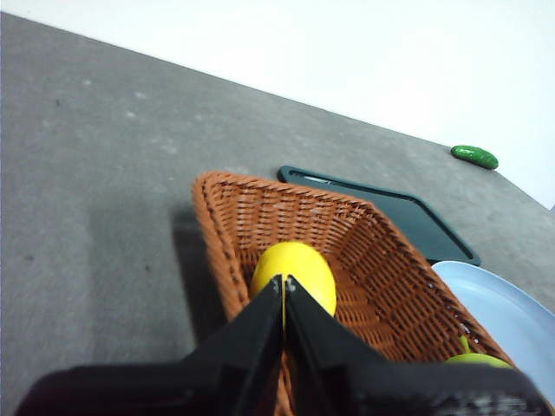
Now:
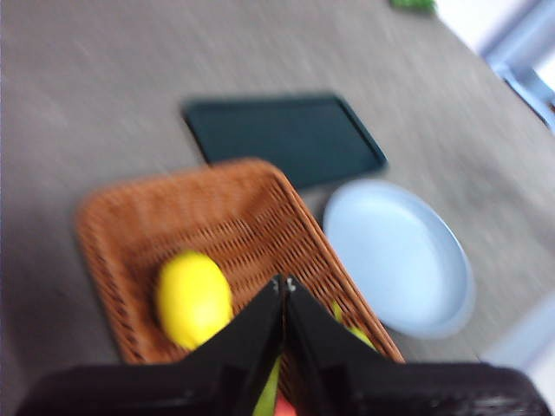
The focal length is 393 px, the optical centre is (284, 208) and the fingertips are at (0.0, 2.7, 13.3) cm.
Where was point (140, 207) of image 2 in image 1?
[248, 198]
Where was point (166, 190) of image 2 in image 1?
[273, 189]
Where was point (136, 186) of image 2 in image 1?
[249, 174]
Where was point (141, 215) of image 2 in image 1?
[247, 206]
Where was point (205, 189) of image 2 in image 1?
[306, 205]
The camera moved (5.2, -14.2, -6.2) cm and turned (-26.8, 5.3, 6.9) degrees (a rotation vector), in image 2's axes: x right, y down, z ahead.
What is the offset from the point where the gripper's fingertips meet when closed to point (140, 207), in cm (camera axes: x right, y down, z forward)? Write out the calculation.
Same point in image 1: (248, 198)
Lens distortion: small
Corrected for the turn = (248, 198) rotated by (26.8, -5.3, -6.9) degrees = (190, 3)
Shift in y = 3 − 207 = -204 px
Pixels from centre = 3 − 208 = -205 px
Depth = (focal length × move down − pixels from centre × move ahead) / shift = (393 × (-14.2) − (-205) × (-6.2)) / (-204) = (-5580.6 − 1271) / (-204) = -6851.6 / (-204) = 33.6 cm
Right of the camera = (x − centre x) × depth / focal length = (140 − 284) × 33.6 / 393 = -12.3 cm
Down from the camera = (y − centre y) × depth / focal length = (207 − 208) × 33.6 / 393 = -0.1 cm
From the fingertips = (right, down, depth) − fingertips = (-12.3, -0.1, 33.6) − (0.0, 2.7, 13.3) = (-12.3, -2.8, 20.3) cm
If I closed now, would that point be between the fingertips? no
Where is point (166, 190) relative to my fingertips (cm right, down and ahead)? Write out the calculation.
Same point in image 1: (273, 189)
Lens distortion: small
Corrected for the turn = (273, 189) rotated by (26.8, -5.3, -6.9) degrees = (216, -11)
Shift in y = -11 − 190 = -201 px
Pixels from centre = -11 − 208 = -219 px
Depth = (focal length × move down − pixels from centre × move ahead) / shift = (393 × (-14.2) − (-219) × (-6.2)) / (-201) = (-5580.6 − 1357.8) / (-201) = -6938.4 / (-201) = 34.5 cm
Right of the camera = (x − centre x) × depth / focal length = (166 − 284) × 34.5 / 393 = -10.4 cm
Down from the camera = (y − centre y) × depth / focal length = (190 − 208) × 34.5 / 393 = -1.6 cm
From the fingertips = (right, down, depth) − fingertips = (-10.4, -1.6, 34.5) − (0.0, 2.7, 13.3) = (-10.4, -4.3, 21.2) cm
If I closed now, would that point be between the fingertips? no
